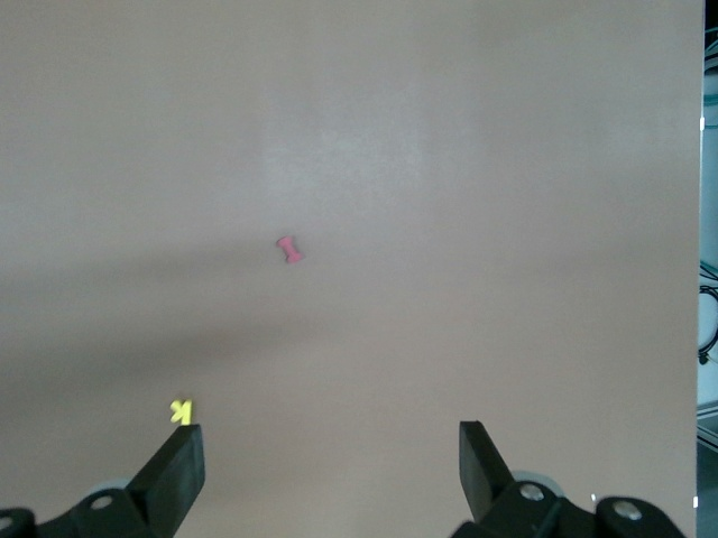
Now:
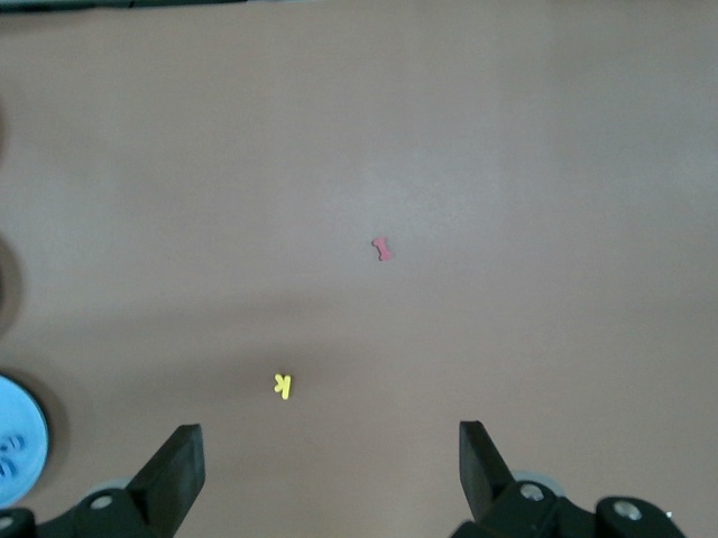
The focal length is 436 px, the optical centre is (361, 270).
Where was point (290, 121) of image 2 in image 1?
[163, 97]
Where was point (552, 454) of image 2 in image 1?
hidden
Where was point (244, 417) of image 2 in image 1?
[139, 451]
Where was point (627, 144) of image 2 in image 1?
[561, 120]
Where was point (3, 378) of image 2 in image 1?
out of view
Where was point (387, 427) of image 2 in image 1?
[307, 445]
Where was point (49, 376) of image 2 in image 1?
out of view
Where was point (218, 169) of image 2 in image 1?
[74, 160]
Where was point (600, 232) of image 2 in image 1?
[533, 220]
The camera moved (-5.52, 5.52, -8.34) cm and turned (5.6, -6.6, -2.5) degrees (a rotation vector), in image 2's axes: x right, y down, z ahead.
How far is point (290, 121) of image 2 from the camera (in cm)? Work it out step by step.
In image 1: (163, 97)
Lens distortion: small
With the camera's turn undone = (163, 97) rotated by (-5.6, 6.6, 2.5) degrees = (232, 144)
Parallax in x = 232 - 290 = -58 px
Pixels from centre = 232 - 361 = -129 px
Depth = (focal length * move right - pixels from centre * move ahead) / parallax = (436 * (-5.52) - (-129) * (-8.34)) / (-58) = (-2406.72 - 1075.86) / (-58) = -3482.58 / (-58) = 60.0 cm
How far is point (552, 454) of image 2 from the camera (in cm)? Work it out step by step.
In image 1: hidden, so can't triangulate
Estimated depth ≈ 65.3 cm
